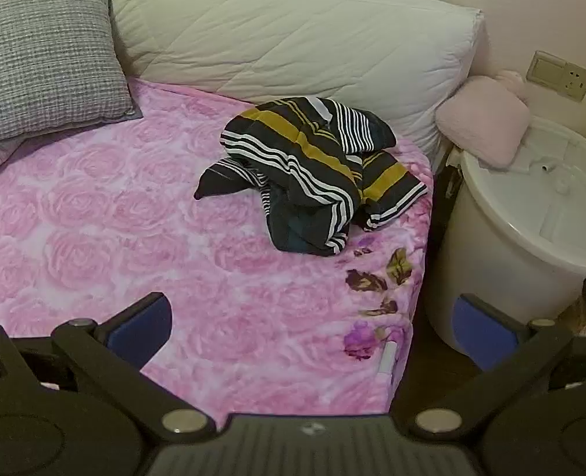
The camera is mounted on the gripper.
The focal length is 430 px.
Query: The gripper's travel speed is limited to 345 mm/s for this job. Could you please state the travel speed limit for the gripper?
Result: The gripper's travel speed is limited to 345 mm/s.
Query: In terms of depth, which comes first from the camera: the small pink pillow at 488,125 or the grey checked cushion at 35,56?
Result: The grey checked cushion
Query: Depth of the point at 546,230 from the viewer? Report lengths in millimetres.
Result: 729 millimeters
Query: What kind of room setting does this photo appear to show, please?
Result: It shows a bed beside a wall in what looks like a bedroom.
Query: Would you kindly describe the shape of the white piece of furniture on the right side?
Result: Rounded, like a cylinder
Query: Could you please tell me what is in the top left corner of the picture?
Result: A grey checked pillow
